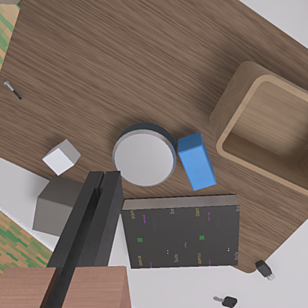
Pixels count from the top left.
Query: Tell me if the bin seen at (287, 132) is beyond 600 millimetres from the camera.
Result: no
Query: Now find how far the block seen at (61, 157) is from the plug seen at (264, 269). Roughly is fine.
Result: 373 millimetres
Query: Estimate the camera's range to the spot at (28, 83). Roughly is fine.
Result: 390 millimetres
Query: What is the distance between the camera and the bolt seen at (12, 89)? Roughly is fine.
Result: 391 millimetres
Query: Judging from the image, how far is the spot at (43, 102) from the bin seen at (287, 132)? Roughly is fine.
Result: 328 millimetres
